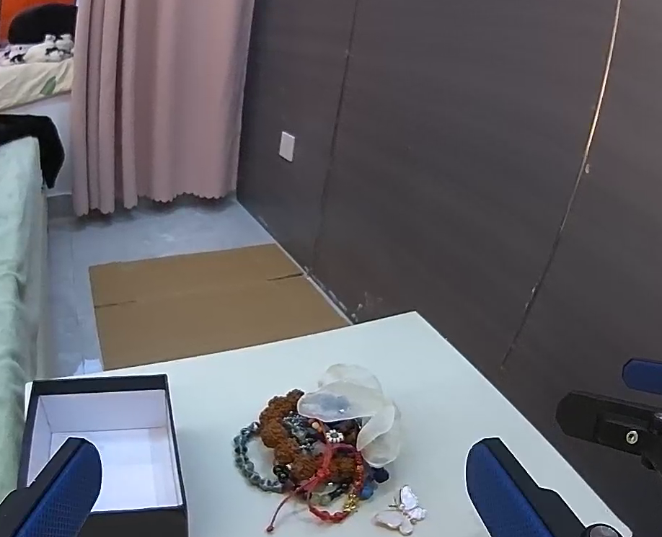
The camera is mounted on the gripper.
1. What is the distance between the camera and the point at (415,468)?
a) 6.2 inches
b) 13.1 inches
b)
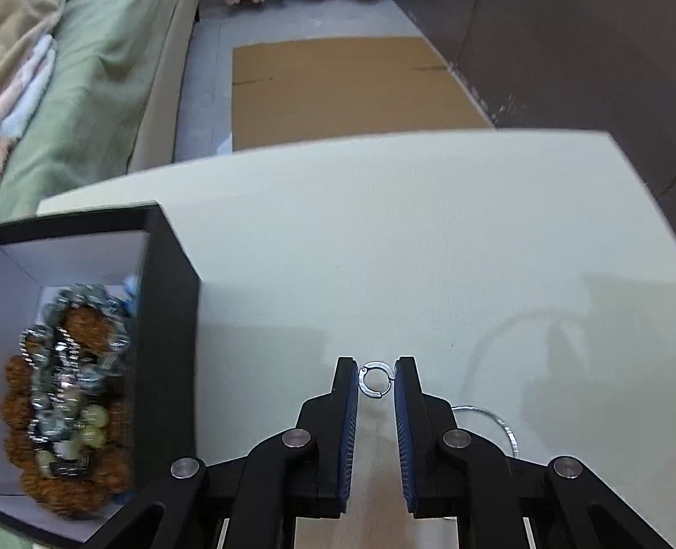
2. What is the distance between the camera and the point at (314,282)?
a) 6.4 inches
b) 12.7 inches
a)
